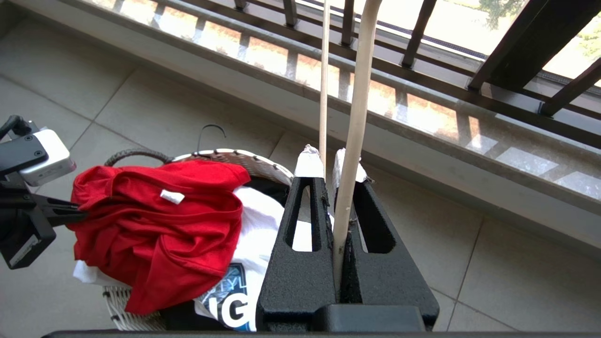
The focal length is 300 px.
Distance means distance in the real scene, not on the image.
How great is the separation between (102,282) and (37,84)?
0.957 meters

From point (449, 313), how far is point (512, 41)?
0.585 m

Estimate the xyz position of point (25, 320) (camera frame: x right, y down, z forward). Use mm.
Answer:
(-713, 394, 785)

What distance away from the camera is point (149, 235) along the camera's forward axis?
433 mm

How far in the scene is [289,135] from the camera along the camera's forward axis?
0.899 m

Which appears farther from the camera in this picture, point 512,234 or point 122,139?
point 122,139

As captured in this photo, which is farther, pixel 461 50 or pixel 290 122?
pixel 290 122

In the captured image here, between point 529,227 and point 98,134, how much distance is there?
4.037ft

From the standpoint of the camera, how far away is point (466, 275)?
0.732m

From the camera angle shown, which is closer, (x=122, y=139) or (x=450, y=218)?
(x=450, y=218)

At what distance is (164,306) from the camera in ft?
1.433

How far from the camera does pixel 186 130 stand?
3.085 feet

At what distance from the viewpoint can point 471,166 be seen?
61.7 cm

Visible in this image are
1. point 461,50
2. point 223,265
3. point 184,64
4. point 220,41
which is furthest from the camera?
point 184,64

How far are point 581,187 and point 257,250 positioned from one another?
0.546 meters

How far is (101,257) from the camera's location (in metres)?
0.422

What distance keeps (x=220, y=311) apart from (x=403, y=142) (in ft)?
1.557

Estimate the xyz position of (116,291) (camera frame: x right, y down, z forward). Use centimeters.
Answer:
(-29.7, 19.7, 48.5)

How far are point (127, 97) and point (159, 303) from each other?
2.621ft

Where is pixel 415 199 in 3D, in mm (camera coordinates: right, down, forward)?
(297, 83, 805)

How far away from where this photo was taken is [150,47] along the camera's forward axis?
2.804 feet

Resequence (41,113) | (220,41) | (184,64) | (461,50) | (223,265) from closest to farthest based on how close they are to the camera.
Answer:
(223,265) < (461,50) < (220,41) < (184,64) < (41,113)

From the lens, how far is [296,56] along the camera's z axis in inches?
25.96
